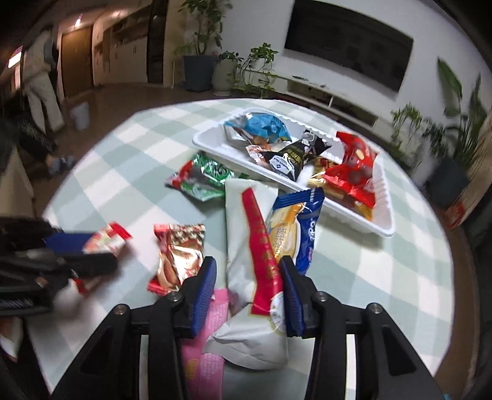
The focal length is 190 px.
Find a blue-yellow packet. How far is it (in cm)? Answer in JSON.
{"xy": [291, 227], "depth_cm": 13.9}
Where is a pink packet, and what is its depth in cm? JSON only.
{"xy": [204, 370], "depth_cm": 7.2}
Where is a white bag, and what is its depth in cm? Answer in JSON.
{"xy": [250, 341], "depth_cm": 7.3}
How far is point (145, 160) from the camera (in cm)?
22.5
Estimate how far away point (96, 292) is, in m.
0.107
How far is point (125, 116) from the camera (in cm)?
141.8
